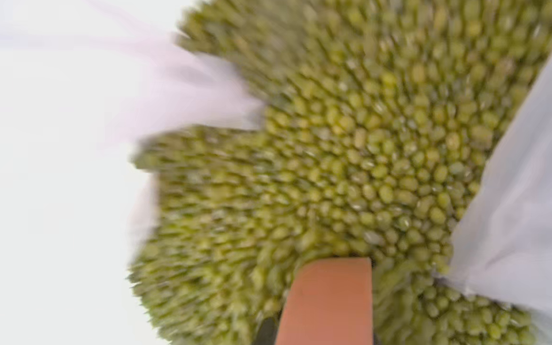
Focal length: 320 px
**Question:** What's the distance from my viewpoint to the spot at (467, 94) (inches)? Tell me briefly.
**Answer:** I'd estimate 4.2 in.

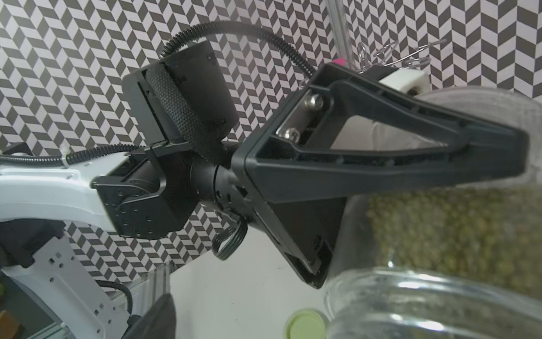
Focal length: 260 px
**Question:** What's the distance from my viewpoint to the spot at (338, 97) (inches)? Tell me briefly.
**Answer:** I'd estimate 4.7 in.

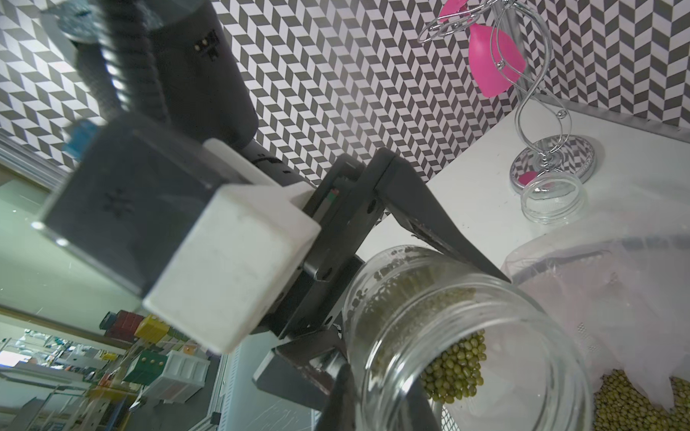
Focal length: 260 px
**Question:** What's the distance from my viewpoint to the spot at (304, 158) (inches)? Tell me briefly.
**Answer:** I'd estimate 26.4 in.

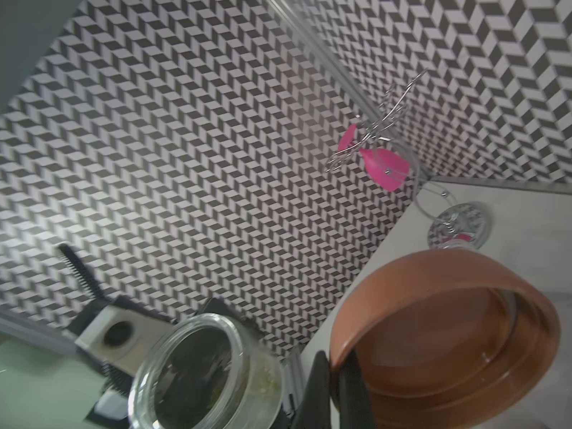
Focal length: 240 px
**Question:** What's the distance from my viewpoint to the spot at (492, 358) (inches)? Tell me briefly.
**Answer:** I'd estimate 4.0 in.

